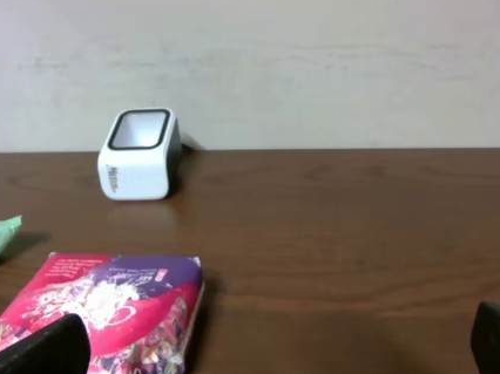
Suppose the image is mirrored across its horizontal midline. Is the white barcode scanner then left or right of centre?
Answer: left
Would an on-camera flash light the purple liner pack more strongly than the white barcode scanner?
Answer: yes
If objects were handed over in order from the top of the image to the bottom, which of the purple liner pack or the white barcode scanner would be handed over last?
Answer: the purple liner pack
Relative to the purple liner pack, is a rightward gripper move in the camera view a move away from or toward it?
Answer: away from
